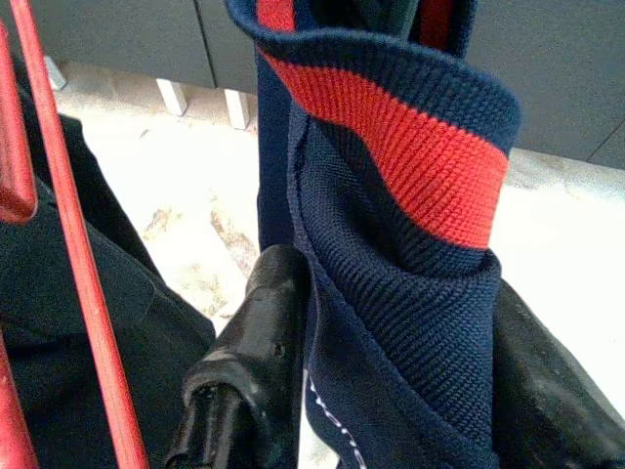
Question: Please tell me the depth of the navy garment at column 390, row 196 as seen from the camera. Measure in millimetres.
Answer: About 59 millimetres.

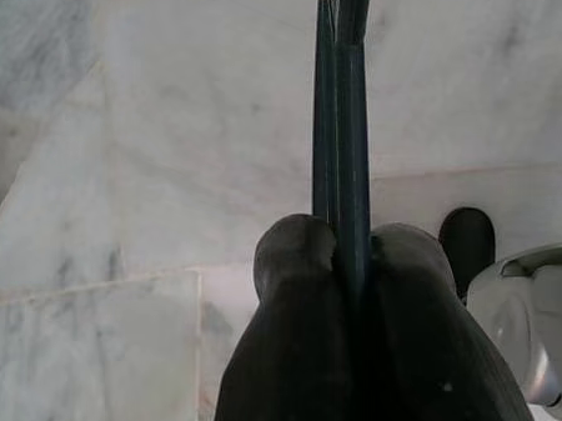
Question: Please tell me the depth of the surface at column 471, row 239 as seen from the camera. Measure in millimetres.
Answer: About 593 millimetres.

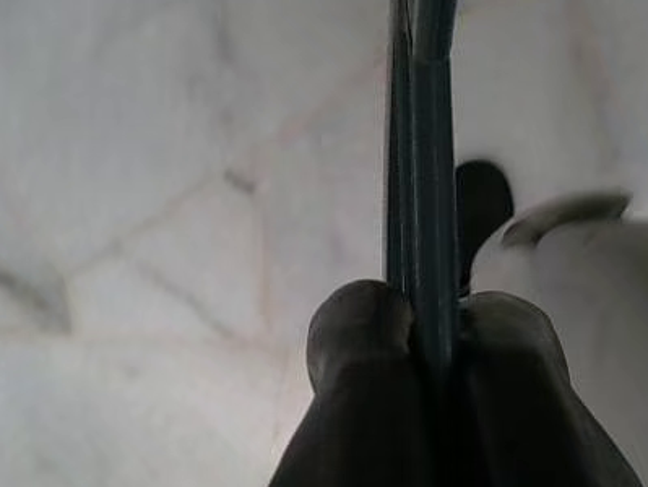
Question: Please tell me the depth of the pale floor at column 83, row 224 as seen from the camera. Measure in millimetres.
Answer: About 647 millimetres.

